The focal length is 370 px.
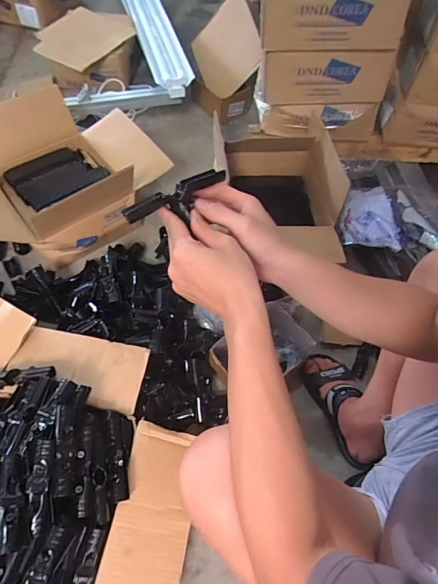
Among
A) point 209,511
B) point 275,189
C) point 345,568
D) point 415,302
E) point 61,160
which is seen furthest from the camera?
point 275,189

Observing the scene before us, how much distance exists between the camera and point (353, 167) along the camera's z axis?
1065 millimetres

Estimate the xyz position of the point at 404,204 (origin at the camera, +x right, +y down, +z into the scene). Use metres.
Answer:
(0.504, -0.239, 0.996)

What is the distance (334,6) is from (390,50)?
0.609 feet

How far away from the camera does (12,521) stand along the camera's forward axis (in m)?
0.51

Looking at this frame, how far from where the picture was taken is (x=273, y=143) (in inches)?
39.73

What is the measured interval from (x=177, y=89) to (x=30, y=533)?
1.17m

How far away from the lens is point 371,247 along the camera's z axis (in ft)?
3.29

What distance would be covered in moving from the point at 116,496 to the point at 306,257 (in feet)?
1.58

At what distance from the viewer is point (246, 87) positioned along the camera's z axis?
4.213ft

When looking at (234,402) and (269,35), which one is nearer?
(234,402)

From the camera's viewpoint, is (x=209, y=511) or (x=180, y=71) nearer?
(x=209, y=511)

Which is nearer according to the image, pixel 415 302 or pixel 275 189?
pixel 415 302

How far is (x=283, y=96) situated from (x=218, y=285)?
2.631 ft

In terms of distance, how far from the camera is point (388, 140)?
3.558 feet

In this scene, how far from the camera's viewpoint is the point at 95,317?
2.569ft

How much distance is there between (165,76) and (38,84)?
1.852 ft

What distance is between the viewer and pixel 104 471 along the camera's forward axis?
59.3cm

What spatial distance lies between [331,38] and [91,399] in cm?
93.6

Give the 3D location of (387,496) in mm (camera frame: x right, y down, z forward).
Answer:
(233, 283, 507)

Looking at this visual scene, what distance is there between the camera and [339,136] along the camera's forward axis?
1067 millimetres

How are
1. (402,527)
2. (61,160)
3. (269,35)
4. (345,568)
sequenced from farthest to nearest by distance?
(61,160) > (269,35) > (402,527) > (345,568)

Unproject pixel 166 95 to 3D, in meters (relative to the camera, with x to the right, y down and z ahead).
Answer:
(-0.169, -0.630, 1.173)
